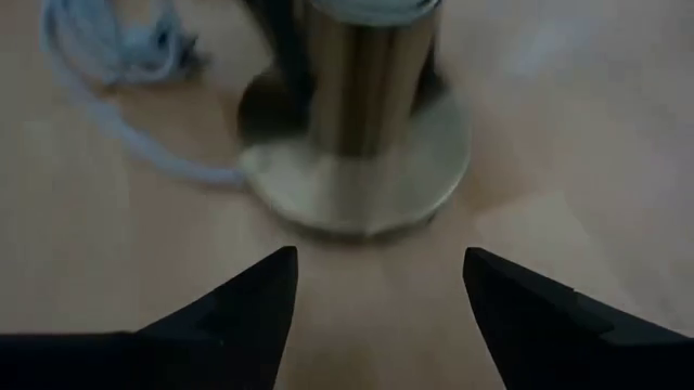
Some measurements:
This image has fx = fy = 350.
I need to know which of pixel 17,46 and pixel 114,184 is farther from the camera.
Pixel 17,46
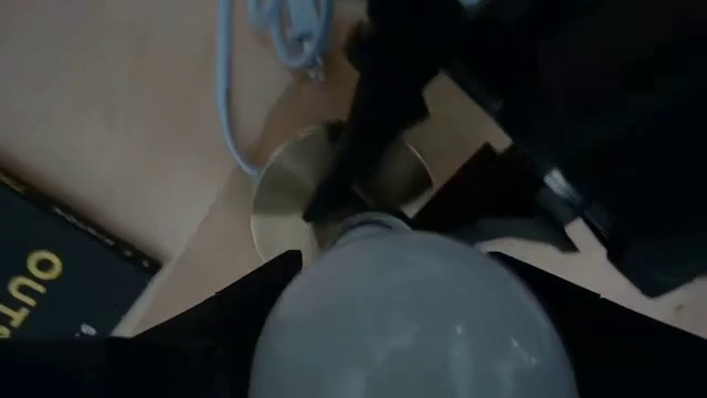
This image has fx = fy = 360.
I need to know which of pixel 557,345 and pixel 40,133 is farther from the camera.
Pixel 40,133
